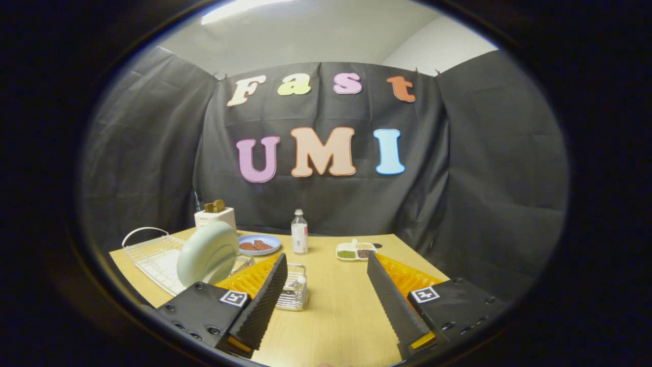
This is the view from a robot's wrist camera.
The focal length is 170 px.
Please compute the straight-line distance between the surface at <370, 93> and the tabletop at <336, 311>.
About 123cm apart.
What depth would a depth sensor at the camera report for the tabletop at <336, 311>?
The camera is 27cm from the tabletop at <336, 311>.
Is the surface at <263, 98> in excess of 200cm from the lens?
Nope.
From where this photo was taken, how far away is the surface at <370, 93>?
That's 90cm.
